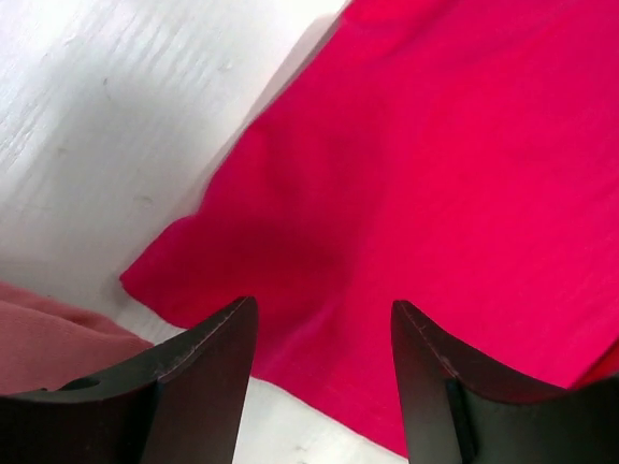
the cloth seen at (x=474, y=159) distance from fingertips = 4.4 inches
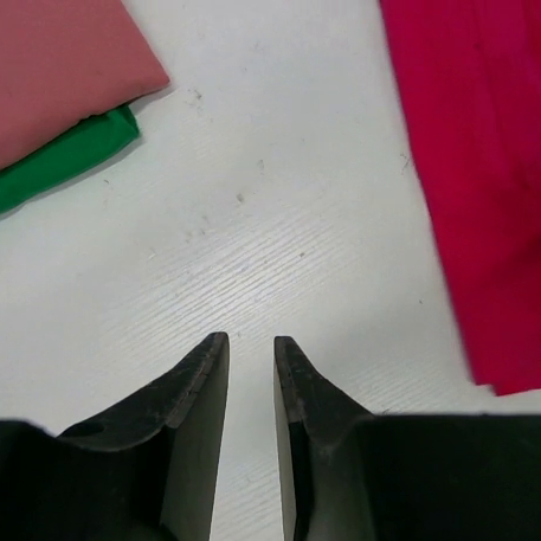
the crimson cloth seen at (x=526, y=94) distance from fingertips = 12.4 inches
